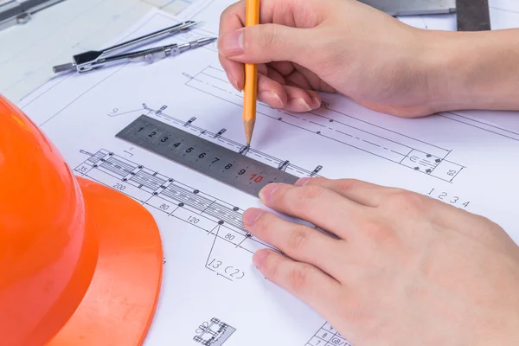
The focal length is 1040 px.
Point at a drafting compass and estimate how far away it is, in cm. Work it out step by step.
Location: (139, 55)
Edge pixels: (53, 69), (215, 38)
Apparent span = √((215 - 53)² + (69 - 38)²) = 165 px
True span ≈ 12.2 cm
Depth = focal length × true span / apparent span = 1040 × 12.2 / 165 = 76.9 cm
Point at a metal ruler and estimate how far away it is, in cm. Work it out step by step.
Location: (202, 155)
Edge pixels: (126, 127), (292, 182)
Apparent span = √((292 - 126)² + (182 - 127)²) = 175 px
True span ≈ 11.6 cm
Depth = focal length × true span / apparent span = 1040 × 11.6 / 175 = 68.9 cm
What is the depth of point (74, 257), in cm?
57.4
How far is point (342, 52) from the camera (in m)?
0.68
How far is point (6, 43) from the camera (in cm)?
80.7
